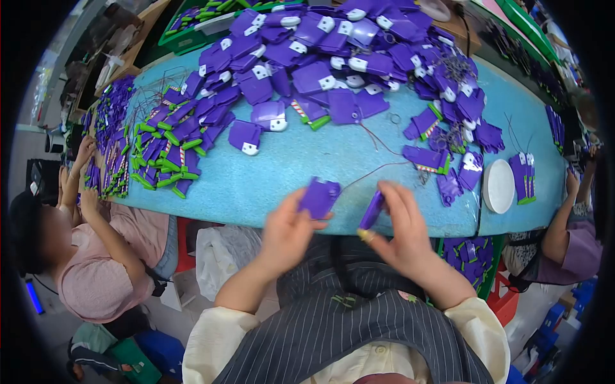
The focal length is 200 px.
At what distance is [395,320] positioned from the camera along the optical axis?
7.70 inches

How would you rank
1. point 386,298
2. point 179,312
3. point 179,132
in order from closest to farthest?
1. point 386,298
2. point 179,132
3. point 179,312

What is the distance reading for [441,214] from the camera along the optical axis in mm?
295

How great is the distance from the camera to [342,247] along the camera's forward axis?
39.9 cm

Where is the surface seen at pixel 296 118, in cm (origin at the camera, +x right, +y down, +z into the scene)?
(-2.2, -12.9, 31.2)

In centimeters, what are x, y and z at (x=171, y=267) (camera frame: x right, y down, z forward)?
(-54.1, 28.1, 58.9)

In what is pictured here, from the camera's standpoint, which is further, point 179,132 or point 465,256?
point 465,256

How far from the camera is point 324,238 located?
0.45m

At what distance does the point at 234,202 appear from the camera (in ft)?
1.08

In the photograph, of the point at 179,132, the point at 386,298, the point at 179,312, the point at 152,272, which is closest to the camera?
the point at 386,298

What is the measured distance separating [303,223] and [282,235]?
3.4 centimetres

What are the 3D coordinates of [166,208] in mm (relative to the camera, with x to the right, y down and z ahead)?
(-325, 30, 358)

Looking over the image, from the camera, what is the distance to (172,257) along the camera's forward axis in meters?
0.59

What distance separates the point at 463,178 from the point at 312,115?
0.967 feet

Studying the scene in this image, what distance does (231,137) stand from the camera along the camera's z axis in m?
0.31

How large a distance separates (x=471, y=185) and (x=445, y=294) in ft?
0.67

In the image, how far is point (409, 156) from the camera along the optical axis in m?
0.29

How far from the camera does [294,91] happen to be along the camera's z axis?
0.983 feet

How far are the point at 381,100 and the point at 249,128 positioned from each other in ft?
0.74

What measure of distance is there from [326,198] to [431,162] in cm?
19.1

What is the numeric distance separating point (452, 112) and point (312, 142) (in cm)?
26.5

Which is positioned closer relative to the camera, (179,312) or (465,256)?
(465,256)
